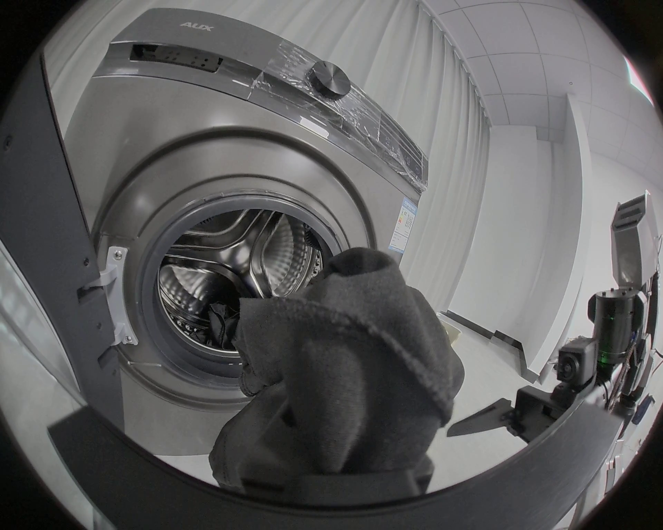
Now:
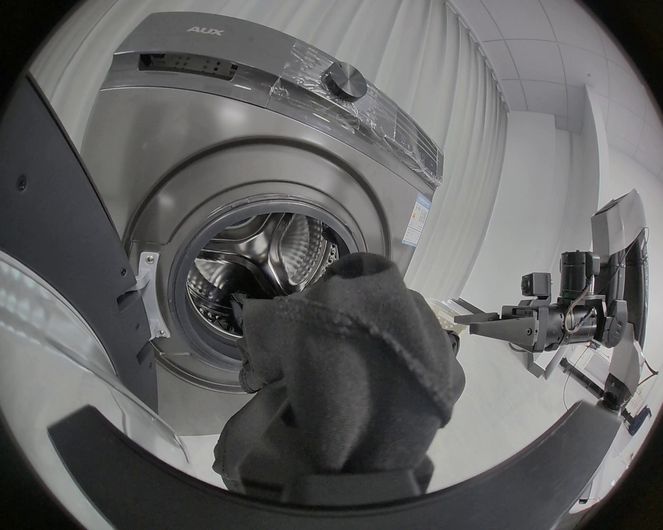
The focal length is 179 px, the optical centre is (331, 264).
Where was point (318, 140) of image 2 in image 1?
[300, 135]
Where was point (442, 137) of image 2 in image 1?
[427, 145]
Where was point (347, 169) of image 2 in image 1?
[329, 167]
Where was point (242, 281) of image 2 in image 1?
[223, 292]
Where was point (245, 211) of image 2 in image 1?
[220, 206]
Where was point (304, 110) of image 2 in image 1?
[286, 105]
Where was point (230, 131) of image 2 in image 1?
[210, 121]
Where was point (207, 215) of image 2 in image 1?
[180, 208]
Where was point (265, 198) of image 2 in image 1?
[241, 193]
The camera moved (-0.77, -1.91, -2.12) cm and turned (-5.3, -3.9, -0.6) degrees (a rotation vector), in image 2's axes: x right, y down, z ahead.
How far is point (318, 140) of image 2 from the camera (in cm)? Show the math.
Match in image 1: (300, 135)
Lens distortion: too large to triangulate
Depth ≈ 19.5 cm
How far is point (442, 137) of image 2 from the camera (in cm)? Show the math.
Match in image 1: (427, 145)
Lens distortion: too large to triangulate
Depth ≈ 84.5 cm
